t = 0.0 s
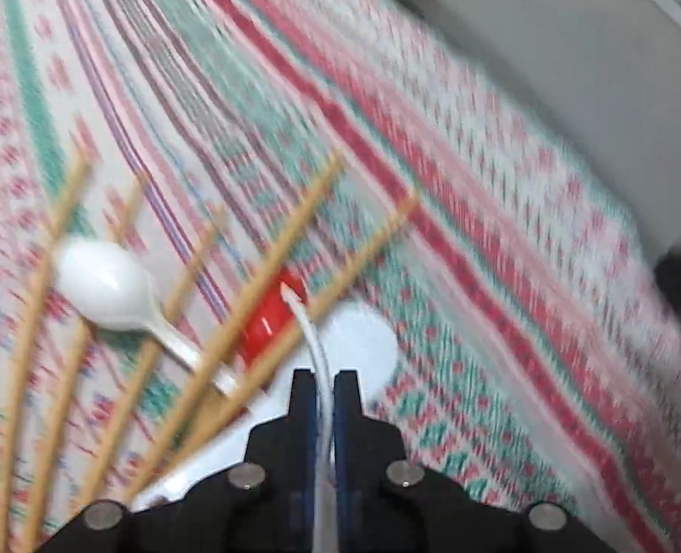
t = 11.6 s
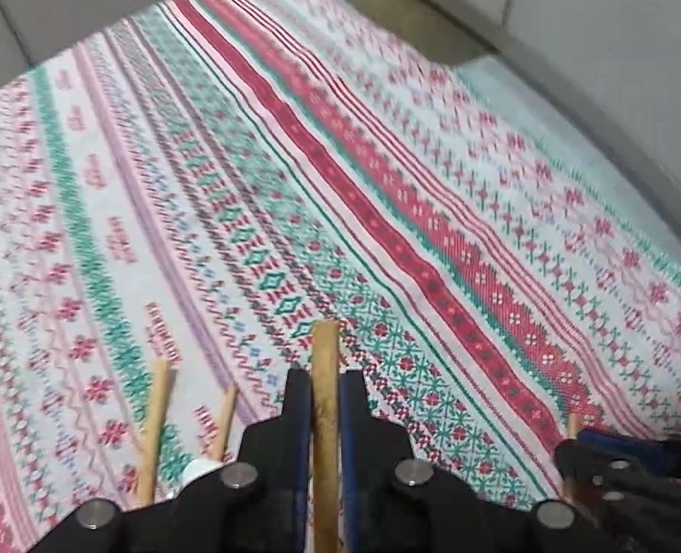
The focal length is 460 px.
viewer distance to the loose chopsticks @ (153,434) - 211 millimeters
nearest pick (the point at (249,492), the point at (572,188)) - the point at (249,492)
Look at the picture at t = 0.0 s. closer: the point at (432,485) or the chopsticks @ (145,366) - the point at (432,485)
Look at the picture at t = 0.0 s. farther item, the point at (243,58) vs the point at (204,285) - the point at (243,58)
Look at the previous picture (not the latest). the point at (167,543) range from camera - 57 millimeters
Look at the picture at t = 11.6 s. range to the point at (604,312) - 241 millimeters
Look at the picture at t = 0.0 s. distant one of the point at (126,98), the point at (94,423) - the point at (126,98)
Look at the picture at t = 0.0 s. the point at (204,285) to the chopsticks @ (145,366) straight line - 48 millimeters
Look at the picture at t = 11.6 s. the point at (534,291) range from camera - 246 millimeters
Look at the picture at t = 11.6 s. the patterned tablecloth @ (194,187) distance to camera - 286 millimeters
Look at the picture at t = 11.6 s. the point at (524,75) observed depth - 802 millimeters
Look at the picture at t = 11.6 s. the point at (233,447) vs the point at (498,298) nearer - the point at (233,447)
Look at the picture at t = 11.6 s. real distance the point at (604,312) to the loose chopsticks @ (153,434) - 259 millimeters
